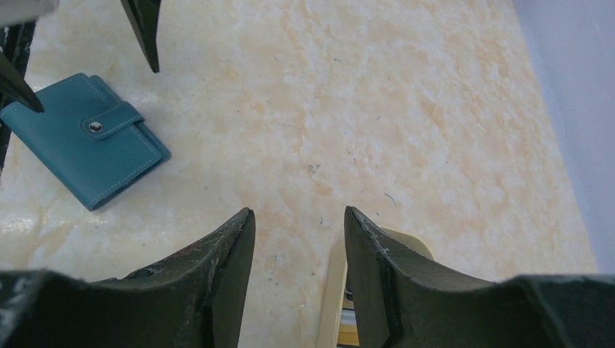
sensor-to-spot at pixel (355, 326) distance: 28.0cm
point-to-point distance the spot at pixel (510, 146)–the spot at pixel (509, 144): 0.4cm
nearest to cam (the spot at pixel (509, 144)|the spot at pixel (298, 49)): the spot at pixel (298, 49)
